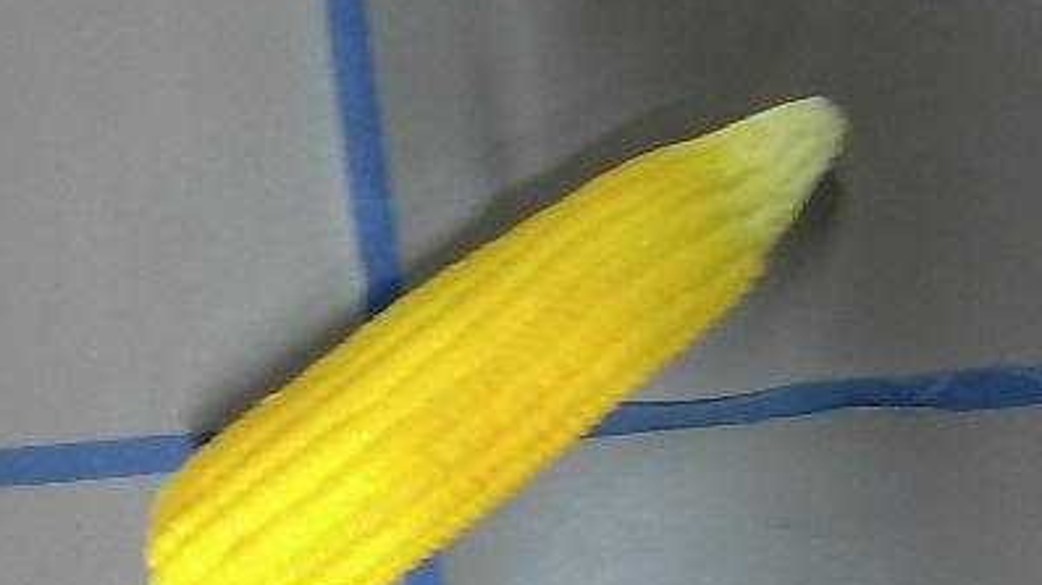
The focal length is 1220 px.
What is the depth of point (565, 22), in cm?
29.7
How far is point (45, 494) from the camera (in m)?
0.31
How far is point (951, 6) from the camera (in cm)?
29.8
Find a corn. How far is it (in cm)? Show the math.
Location: (484, 373)
Endpoints: (420, 286), (550, 460)
Span in the image = sqrt((550 - 420)**2 + (460 - 286)**2) = 217 px
True span ~ 4.9 cm
Depth = focal length * true span / span in the image = 1220 * 4.9 / 217 = 27.5 cm
